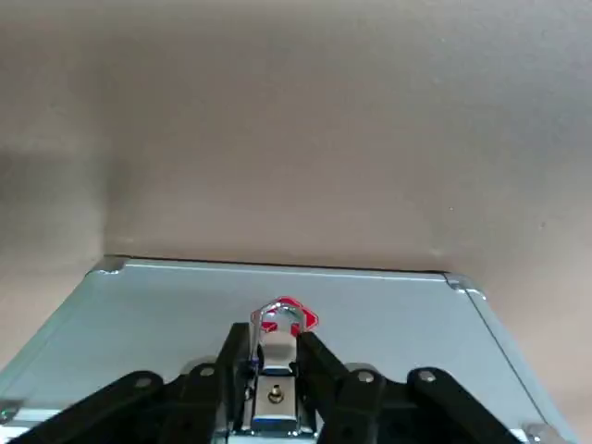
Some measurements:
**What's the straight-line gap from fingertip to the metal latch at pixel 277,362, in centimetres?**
About 0.8 cm.

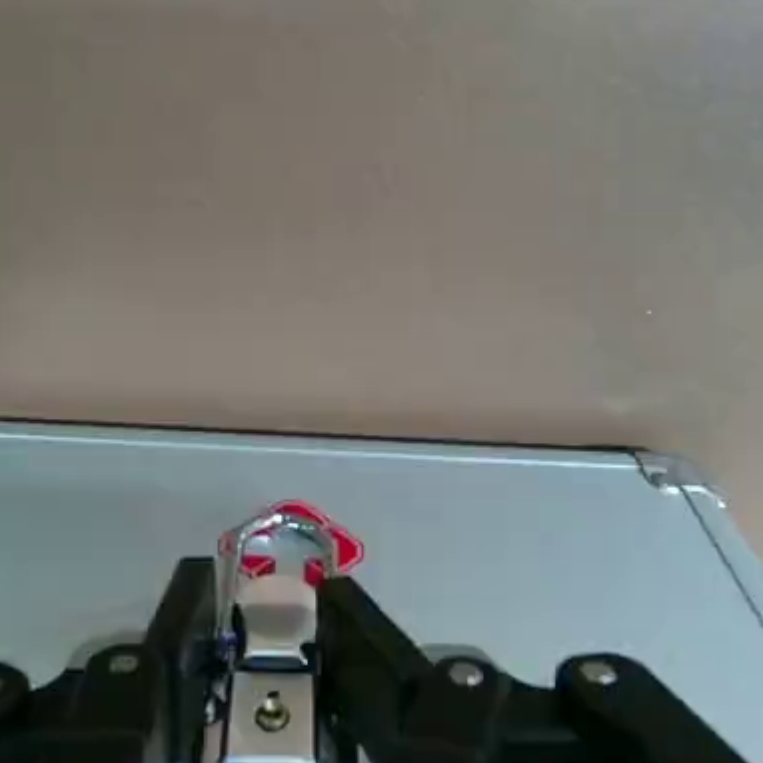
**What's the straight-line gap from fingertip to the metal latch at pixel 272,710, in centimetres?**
About 2.2 cm.

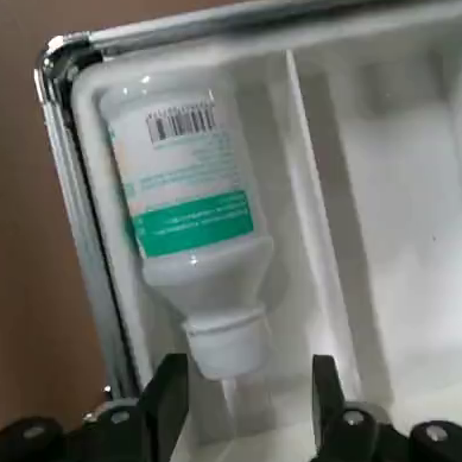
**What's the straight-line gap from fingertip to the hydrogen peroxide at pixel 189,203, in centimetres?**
About 6.2 cm.

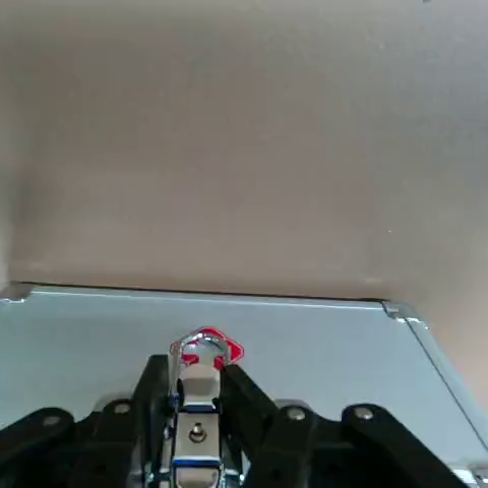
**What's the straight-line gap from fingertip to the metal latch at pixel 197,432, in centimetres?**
About 2.3 cm.

